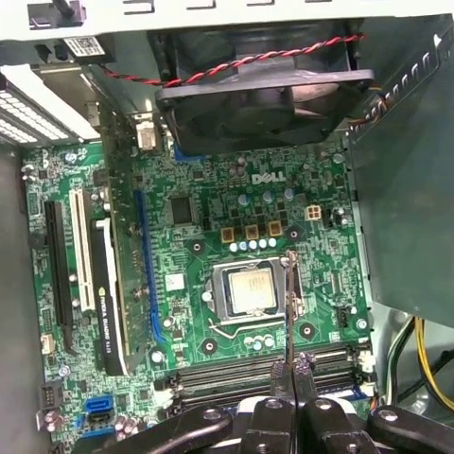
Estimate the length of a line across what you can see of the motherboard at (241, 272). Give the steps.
Physical size ≈ 24.4 cm
Endpoints: (35, 288), (361, 263)
Size in pixels = √((361 - 35)² + (288 - 263)²) = 327 px
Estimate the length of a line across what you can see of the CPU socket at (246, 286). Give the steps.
Physical size ≈ 4.7 cm
Endpoints: (244, 260), (250, 322)
Size in pixels = √((250 - 244)² + (322 - 260)²) = 62 px
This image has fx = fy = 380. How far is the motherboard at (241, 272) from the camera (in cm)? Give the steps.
Depth = focal length · physical size / size in pixels = 380 · 24.4 / 327 = 28.4 cm
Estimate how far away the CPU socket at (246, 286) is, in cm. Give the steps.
Depth = focal length · physical size / size in pixels = 380 · 4.7 / 62 = 28.8 cm
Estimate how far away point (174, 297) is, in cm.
28.0
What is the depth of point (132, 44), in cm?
15.4
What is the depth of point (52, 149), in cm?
27.8
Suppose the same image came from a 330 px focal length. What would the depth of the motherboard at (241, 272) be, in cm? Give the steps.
Depth = focal length · physical size / size in pixels = 330 · 24.4 / 327 = 24.6 cm
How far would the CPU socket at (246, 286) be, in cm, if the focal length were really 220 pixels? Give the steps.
Depth = focal length · physical size / size in pixels = 220 · 4.7 / 62 = 16.7 cm
